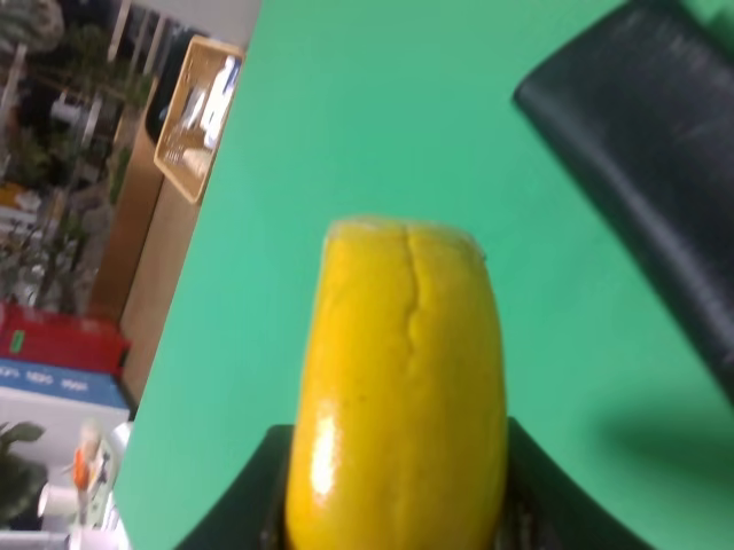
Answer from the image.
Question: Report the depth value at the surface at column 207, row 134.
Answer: 1.46 m

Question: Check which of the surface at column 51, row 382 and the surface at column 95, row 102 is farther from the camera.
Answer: The surface at column 95, row 102

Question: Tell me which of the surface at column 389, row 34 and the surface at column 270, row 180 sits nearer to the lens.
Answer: The surface at column 389, row 34

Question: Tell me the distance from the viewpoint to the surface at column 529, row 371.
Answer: 0.30 m

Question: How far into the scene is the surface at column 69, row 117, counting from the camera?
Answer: 4.40 m

